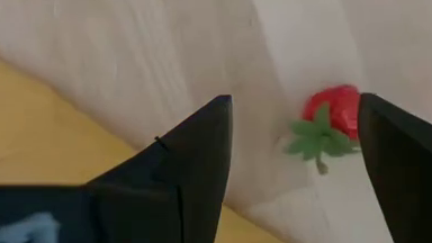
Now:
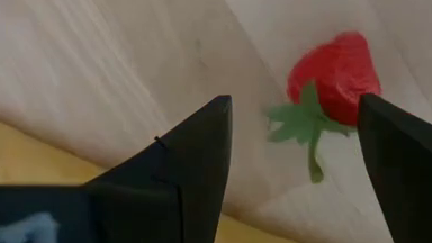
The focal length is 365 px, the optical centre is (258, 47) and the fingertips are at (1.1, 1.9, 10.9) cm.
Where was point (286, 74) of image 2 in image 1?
[300, 106]
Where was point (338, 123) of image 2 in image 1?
[342, 139]
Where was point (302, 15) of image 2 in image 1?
[317, 67]
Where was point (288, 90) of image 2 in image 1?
[304, 116]
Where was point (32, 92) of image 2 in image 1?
[91, 76]
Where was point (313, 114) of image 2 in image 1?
[322, 134]
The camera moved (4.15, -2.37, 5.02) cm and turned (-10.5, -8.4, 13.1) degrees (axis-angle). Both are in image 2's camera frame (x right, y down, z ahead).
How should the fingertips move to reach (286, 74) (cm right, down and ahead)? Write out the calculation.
Same point in image 1: (300, 106)
Lens distortion: small
With the camera's turn undone = (300, 106) rotated by (10.5, 8.4, -13.1) degrees = (359, 22)
Disparity in x = 359 - 286 = 73 px
Pixels from centre = 359 - 258 = 101 px
Depth = (focal length × move right - pixels from centre × move ahead) / disparity = (365 × 4.15 - 101 × 5.02) / 73 = (1514.75 - 507.02) / 73 = 1007.73 / 73 = 13.8 cm
Right of the camera = (x - centre x) × depth / focal length = (286 - 258) × 13.8 / 365 = 1.1 cm
Down from the camera = (y - centre y) × depth / focal length = (74 - 47) × 13.8 / 365 = 1.0 cm
Offset = (right, down, depth) - fingertips = (1.1, 1.0, 13.8) - (1.1, 1.9, 10.9) = (0.0, -0.9, 2.9) cm
Is that point where the fingertips would close? no
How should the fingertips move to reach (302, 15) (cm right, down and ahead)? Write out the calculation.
Same point in image 1: (317, 67)
Lens distortion: small
With the camera's turn undone = (317, 67) rotated by (10.5, 8.4, -13.1) degrees = (370, -21)
Disparity in x = 370 - 302 = 68 px
Pixels from centre = 370 - 258 = 112 px
Depth = (focal length × move right - pixels from centre × move ahead) / disparity = (365 × 4.15 - 112 × 5.02) / 68 = (1514.75 - 562.24) / 68 = 952.51 / 68 = 14.0 cm
Right of the camera = (x - centre x) × depth / focal length = (302 - 258) × 14.0 / 365 = 1.7 cm
Down from the camera = (y - centre y) × depth / focal length = (15 - 47) × 14.0 / 365 = -1.2 cm
Offset = (right, down, depth) - fingertips = (1.7, -1.2, 14.0) - (1.1, 1.9, 10.9) = (0.6, -3.1, 3.1) cm
Is that point where the fingertips would close? no
